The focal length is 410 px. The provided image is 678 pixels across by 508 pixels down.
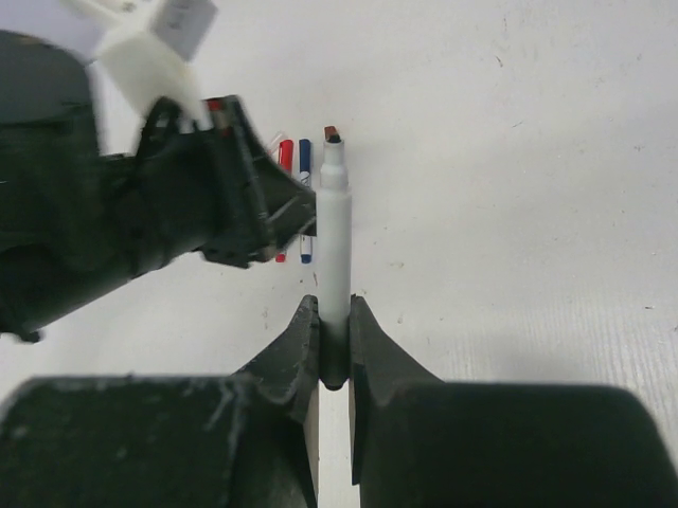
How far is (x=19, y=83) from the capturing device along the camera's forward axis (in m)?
0.128

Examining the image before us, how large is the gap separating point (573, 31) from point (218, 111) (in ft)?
1.037

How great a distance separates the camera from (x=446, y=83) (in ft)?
1.292

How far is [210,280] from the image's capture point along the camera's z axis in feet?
1.566

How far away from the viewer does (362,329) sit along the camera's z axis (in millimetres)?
107

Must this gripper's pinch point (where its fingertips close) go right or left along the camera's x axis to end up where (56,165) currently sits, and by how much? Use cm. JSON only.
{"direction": "left", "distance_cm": 9.1}

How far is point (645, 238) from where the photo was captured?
0.288m

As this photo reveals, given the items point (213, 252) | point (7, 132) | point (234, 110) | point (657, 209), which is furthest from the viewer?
point (657, 209)

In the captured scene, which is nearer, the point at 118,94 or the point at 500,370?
the point at 500,370

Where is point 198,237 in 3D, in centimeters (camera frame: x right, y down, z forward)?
(-7.9, -1.1, 22.9)

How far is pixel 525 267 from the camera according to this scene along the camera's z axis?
321 mm

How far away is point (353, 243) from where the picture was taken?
399 millimetres

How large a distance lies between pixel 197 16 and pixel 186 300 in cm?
34.5

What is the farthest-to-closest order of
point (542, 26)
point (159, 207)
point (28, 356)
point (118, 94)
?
point (118, 94) → point (28, 356) → point (542, 26) → point (159, 207)

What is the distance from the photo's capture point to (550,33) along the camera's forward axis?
1.172 ft

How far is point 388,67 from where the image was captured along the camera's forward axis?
1.416ft

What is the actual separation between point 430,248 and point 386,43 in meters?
0.237

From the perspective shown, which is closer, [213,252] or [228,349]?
[213,252]

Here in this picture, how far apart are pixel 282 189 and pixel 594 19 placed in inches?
11.89

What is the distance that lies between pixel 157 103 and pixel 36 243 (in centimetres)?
9.5

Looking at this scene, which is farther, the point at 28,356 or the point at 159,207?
the point at 28,356

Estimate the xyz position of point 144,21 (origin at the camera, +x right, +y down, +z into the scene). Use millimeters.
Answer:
(-91, -109, 189)

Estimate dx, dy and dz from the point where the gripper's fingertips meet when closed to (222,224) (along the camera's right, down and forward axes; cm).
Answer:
(-6.7, -3.6, 9.1)

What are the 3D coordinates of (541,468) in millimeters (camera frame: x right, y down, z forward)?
(15, 16, 30)

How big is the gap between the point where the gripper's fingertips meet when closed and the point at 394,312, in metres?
0.221

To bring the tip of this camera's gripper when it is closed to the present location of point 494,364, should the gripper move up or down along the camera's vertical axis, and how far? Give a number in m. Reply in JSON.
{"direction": "down", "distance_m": 0.065}

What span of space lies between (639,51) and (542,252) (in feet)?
0.576
